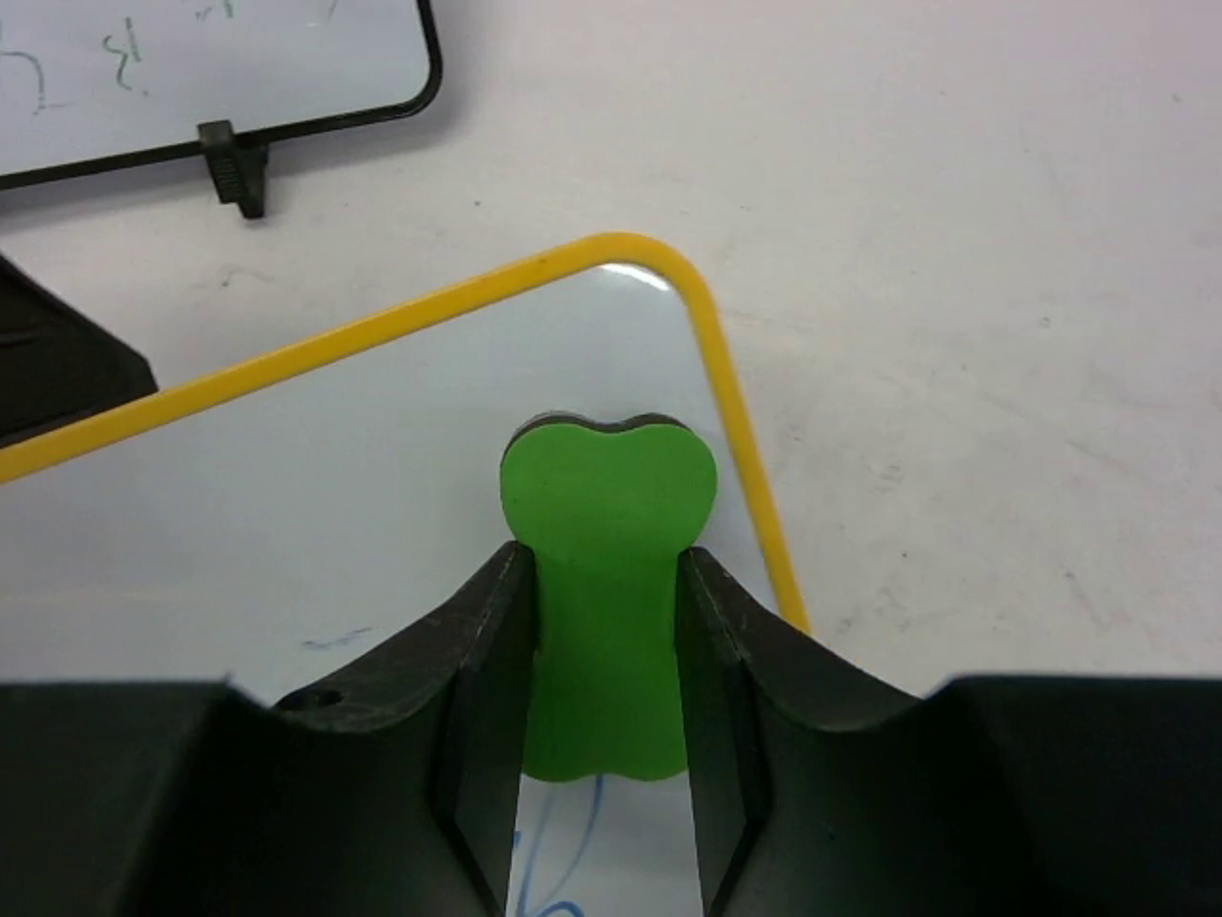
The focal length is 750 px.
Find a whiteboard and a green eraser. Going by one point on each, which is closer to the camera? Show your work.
Whiteboard: pixel (107, 81), depth ≈ 29.7 cm
Green eraser: pixel (608, 501), depth ≈ 13.9 cm
Comparison: 13.9 < 29.7
Answer: green eraser
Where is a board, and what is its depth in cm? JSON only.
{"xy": [249, 524], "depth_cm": 13.8}
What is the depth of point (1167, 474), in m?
0.269
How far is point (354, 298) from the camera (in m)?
0.308
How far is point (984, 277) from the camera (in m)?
0.299
